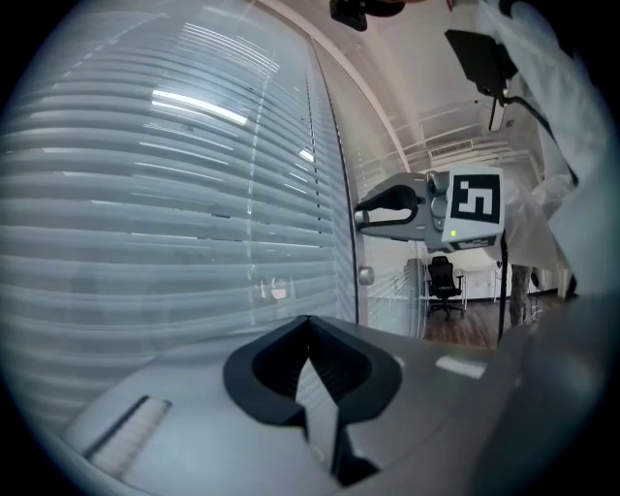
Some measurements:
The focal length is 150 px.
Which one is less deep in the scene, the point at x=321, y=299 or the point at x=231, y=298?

point at x=231, y=298

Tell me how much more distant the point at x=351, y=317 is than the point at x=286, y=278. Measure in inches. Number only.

2.7

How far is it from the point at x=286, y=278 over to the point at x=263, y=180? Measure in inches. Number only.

3.8

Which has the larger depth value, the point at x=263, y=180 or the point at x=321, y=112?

point at x=321, y=112

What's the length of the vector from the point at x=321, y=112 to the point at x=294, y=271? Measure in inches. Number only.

12.1

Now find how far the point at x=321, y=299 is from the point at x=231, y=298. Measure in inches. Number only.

4.0

